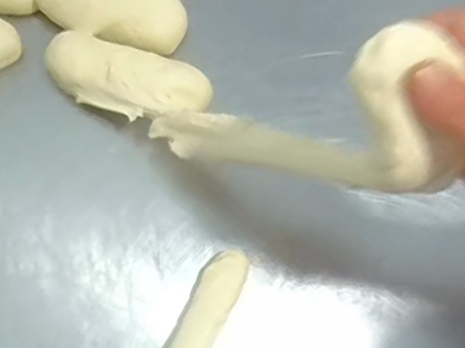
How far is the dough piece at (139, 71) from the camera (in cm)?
48.4
